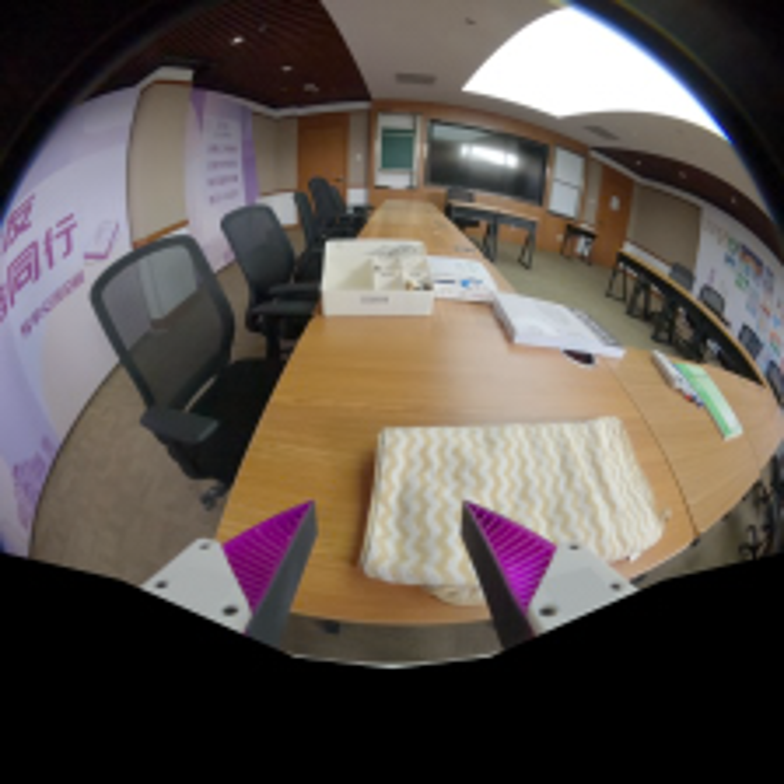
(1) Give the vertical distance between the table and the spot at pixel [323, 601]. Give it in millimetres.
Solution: Roughly 0 mm
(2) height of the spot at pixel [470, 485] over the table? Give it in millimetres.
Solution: Roughly 24 mm
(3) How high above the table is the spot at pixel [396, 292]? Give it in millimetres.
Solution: Roughly 47 mm
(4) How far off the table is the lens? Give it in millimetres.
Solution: Roughly 262 mm
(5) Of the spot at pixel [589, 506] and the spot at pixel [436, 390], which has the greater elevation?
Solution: The spot at pixel [589, 506]
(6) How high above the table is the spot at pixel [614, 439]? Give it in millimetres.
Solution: Roughly 26 mm
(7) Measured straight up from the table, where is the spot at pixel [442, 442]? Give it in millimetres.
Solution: Roughly 27 mm
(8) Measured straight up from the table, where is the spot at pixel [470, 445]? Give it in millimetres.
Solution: Roughly 27 mm
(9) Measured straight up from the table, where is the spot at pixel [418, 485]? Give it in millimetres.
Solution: Roughly 21 mm
